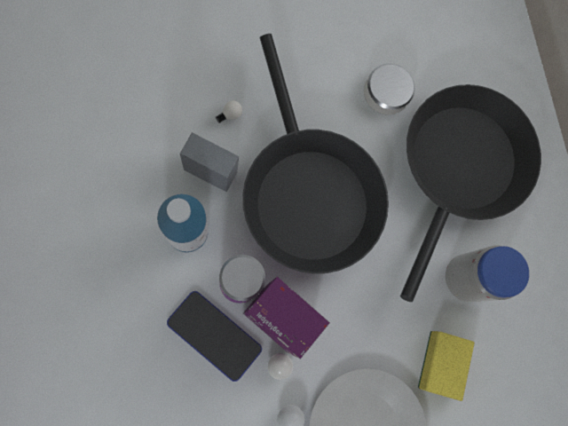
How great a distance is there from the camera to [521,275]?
830 mm

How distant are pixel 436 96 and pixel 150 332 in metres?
0.620

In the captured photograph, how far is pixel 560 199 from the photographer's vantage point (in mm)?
1005

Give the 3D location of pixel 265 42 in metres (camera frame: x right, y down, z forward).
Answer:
(-0.030, -0.280, 0.922)

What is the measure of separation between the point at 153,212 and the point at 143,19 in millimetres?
346

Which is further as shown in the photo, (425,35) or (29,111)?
(425,35)

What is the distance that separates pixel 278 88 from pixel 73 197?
1.243 ft

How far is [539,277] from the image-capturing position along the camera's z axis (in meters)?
0.974

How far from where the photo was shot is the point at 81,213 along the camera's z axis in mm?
910

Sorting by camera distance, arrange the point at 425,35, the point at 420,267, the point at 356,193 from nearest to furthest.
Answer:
the point at 420,267
the point at 356,193
the point at 425,35

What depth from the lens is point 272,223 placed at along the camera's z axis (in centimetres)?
93.7

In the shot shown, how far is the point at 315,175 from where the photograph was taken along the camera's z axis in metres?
0.960

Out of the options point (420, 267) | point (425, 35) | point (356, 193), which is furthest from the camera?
point (425, 35)

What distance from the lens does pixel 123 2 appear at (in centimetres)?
98.5

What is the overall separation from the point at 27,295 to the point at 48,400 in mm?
165

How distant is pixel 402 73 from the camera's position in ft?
3.212

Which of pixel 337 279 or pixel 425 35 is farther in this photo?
pixel 425 35

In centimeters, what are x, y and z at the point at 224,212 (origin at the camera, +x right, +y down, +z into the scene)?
(-9.8, -0.1, 93.5)

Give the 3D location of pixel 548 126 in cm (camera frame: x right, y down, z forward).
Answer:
(48.6, -15.9, 103.0)

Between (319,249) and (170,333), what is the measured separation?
0.275 meters

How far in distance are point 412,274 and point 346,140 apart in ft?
0.802

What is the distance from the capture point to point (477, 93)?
98.9cm
